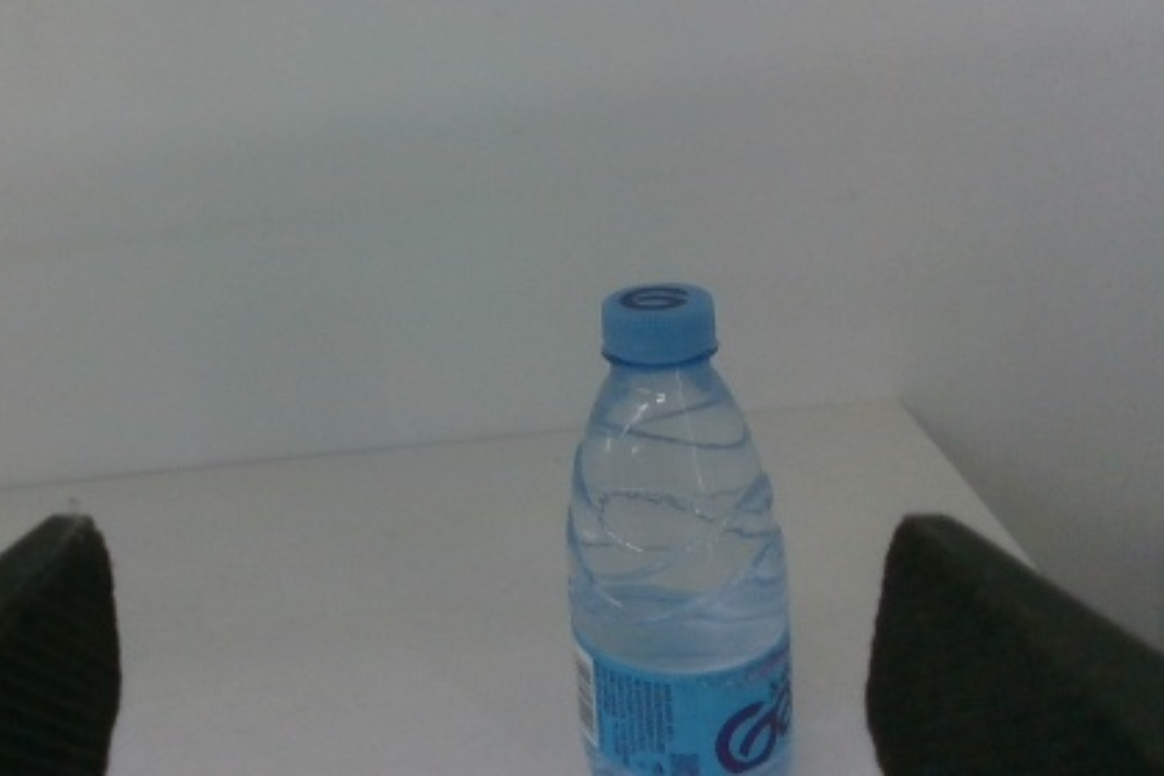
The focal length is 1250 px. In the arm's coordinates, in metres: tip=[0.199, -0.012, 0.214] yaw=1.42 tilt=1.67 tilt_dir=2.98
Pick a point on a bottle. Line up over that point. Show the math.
Bottle: at (672, 530)
Where the gripper would land: below the image
Error right in the image ≈ 0.050 m
Error up in the image ≈ 0.216 m
Image right, in the arm's axes = (cos(yaw), sin(yaw)) = (cos(1.42), sin(1.42)) = (0.150, 0.989)
Image up, in the arm's axes = (-sin(yaw), cos(yaw)) = (-0.989, 0.150)
Move = error right × image right + error up × image up = 0.050 × (0.150, 0.989) + 0.216 × (-0.989, 0.150) = (-0.206, 0.082) m
New position = tip + move = (0.199, -0.012) + (-0.206, 0.082) = (-0.007, 0.070) m
Length of the move = √((-0.206)² + 0.082²) = 0.222 m
Lined up before the move (within 0.02 m)? 0.222 ≥ 0.02, so no
